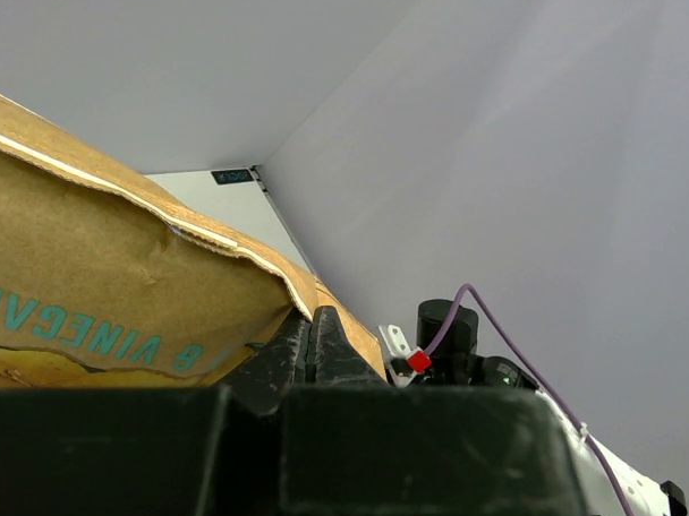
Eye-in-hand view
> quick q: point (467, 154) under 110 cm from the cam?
Yes.
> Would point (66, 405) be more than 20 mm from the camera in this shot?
Yes.
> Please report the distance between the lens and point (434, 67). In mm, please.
796 mm.
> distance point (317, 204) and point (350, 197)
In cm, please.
8.7 cm.
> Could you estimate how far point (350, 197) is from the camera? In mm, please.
945 mm.
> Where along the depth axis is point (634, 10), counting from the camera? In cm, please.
63.5 cm.
